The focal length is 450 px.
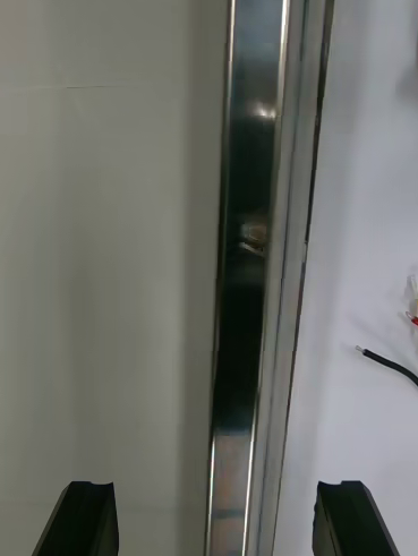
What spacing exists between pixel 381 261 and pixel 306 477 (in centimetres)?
7.4

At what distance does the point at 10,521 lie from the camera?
0.15 metres

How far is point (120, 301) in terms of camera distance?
0.13 m

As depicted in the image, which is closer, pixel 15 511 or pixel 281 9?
pixel 281 9

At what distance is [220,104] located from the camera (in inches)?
4.46

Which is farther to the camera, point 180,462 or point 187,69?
point 180,462

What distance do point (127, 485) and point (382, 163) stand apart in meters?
0.13

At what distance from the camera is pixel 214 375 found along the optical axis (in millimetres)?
102

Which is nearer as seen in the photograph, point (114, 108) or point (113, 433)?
point (114, 108)

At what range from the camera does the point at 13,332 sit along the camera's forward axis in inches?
5.25

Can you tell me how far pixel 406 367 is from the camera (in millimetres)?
130

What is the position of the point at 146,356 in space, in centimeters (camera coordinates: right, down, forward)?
(-1.9, 2.3, 13.4)

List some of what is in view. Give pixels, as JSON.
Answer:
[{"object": "black cable", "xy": [402, 369]}]

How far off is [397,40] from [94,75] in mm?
74

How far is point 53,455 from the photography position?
14.6 cm

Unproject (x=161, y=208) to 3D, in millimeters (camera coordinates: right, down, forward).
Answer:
(-13, -19, 122)

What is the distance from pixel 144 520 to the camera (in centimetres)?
15.2

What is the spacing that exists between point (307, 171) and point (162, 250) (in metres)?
0.04
